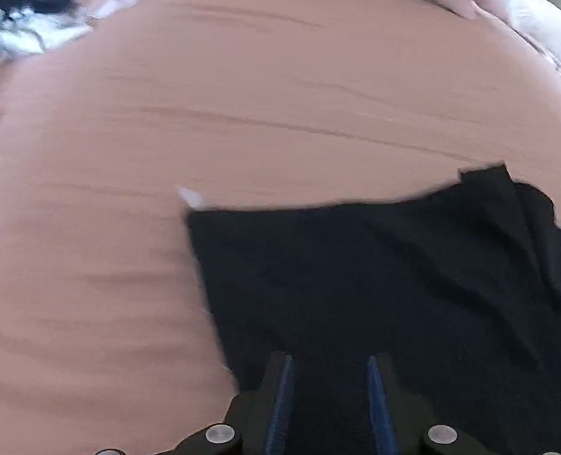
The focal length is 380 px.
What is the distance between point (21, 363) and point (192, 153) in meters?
0.142

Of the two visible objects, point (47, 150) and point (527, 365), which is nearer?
point (527, 365)

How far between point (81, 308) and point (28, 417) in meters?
0.054

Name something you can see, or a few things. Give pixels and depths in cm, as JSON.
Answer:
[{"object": "black garment", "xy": [432, 336], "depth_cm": 15.0}, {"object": "pink bedspread", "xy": [103, 191], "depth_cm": 18.3}]

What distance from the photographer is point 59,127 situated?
8.18 inches

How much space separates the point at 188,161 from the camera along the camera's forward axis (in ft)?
0.665

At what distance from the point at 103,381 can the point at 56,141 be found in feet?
0.500

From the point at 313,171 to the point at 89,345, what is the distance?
0.488 ft

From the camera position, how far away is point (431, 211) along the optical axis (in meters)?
0.197

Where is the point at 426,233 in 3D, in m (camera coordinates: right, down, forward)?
(0.077, 0.002, 0.186)

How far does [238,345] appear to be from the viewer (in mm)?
140

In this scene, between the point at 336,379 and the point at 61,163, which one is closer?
the point at 336,379

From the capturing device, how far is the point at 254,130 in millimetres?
225

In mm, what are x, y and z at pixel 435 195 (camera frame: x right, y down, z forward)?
(90, -20, 205)

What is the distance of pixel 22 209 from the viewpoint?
17.0 cm

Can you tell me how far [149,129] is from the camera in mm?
214

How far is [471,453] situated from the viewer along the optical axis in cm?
6.0
